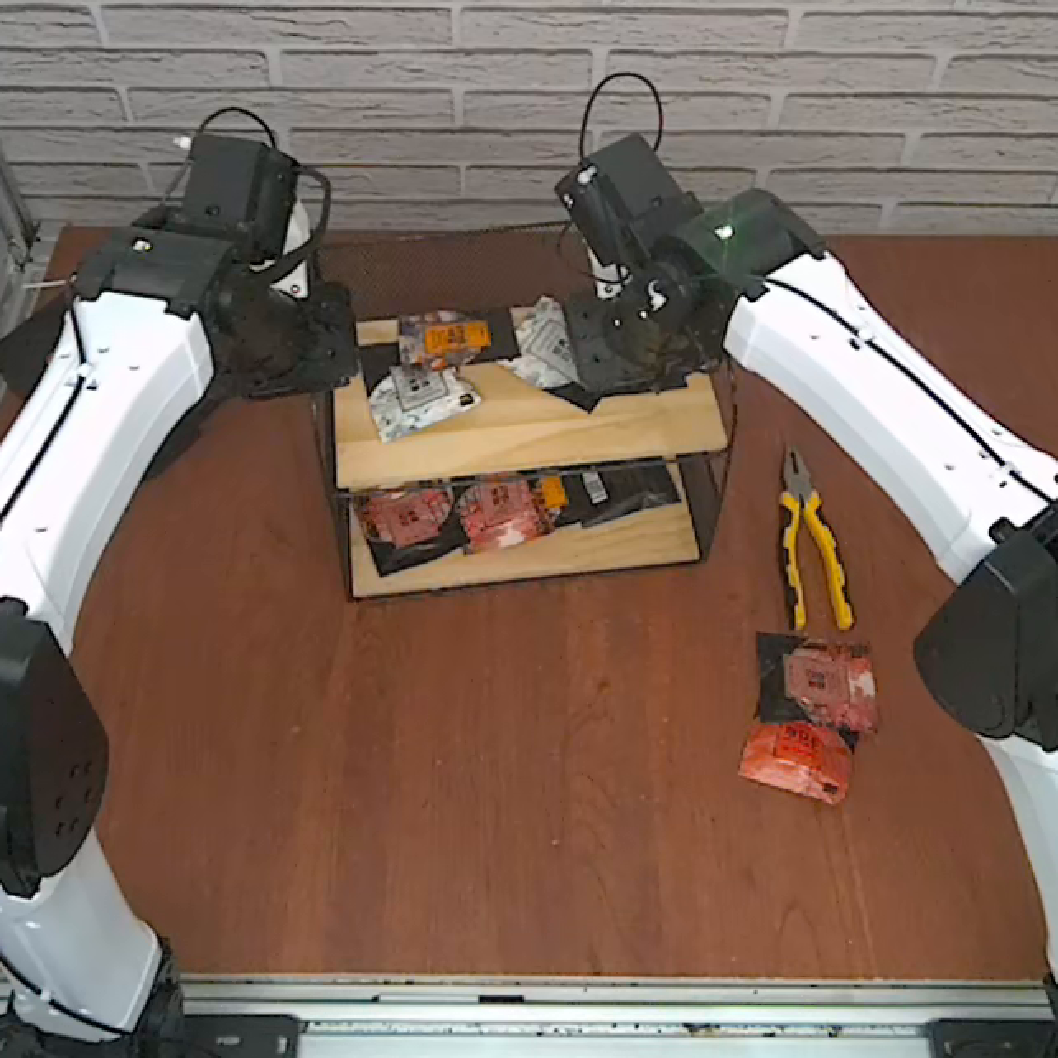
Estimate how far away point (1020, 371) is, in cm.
112.7
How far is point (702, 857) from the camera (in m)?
0.849
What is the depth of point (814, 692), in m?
0.917
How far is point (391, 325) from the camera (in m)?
0.934
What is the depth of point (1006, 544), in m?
0.549
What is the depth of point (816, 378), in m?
0.610
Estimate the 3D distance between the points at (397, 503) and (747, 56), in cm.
51.9
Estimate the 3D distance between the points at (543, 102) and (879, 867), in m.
0.715
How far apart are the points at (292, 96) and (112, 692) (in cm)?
56.3
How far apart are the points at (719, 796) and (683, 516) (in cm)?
23.0
